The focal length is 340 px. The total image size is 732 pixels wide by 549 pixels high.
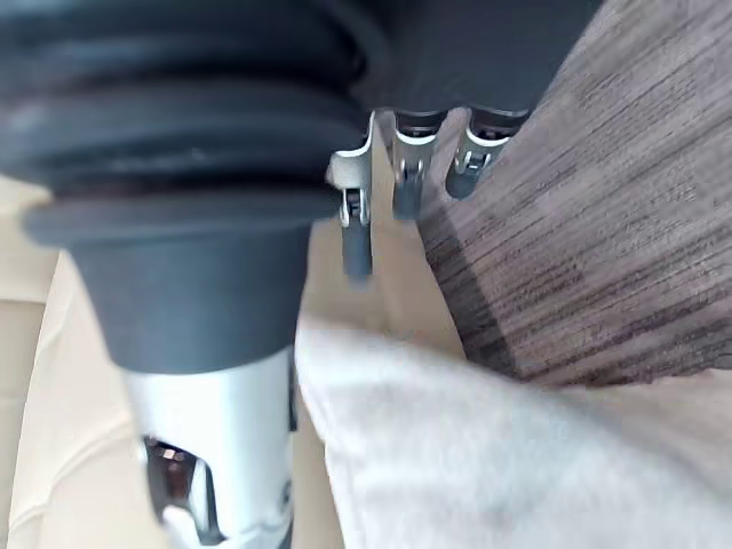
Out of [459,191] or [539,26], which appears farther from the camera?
[459,191]

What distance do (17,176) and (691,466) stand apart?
21.2 cm

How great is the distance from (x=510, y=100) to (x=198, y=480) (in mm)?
107

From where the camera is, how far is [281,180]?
0.057 metres

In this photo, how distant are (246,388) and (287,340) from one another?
11 millimetres

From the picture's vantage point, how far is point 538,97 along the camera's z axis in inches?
3.28

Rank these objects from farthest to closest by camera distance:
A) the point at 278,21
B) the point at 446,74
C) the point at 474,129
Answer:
the point at 474,129 → the point at 446,74 → the point at 278,21

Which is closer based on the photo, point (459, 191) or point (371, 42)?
point (371, 42)

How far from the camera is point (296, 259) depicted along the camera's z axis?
0.209 ft

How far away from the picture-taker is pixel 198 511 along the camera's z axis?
0.213ft

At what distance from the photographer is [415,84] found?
7.4 cm

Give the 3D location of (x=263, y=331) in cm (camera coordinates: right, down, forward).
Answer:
(-1.7, 0.8, 6.3)

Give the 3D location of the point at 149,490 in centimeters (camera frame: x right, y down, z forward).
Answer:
(-4.0, 3.9, 6.7)

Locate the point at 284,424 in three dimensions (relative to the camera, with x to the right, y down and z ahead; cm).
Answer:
(-1.5, 2.9, 7.3)

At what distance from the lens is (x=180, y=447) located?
0.208 ft

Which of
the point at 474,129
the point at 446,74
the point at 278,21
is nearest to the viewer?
the point at 278,21

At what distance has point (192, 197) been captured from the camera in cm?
5.1

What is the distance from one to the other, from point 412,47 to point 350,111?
0.018 m

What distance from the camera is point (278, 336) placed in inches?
2.59

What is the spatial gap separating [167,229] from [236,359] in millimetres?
25

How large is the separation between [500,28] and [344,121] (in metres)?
0.035

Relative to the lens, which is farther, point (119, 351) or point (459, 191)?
point (459, 191)

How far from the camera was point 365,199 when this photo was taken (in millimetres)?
150
